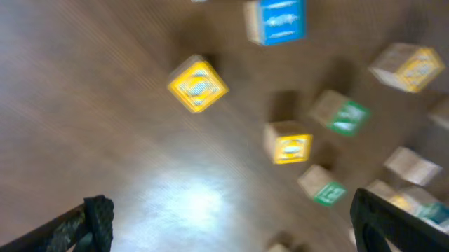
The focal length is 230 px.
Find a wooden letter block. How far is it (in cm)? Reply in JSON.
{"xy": [287, 138], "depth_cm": 20.7}
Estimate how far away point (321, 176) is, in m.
0.255
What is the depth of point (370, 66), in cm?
22.2
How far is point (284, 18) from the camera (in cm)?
15.8
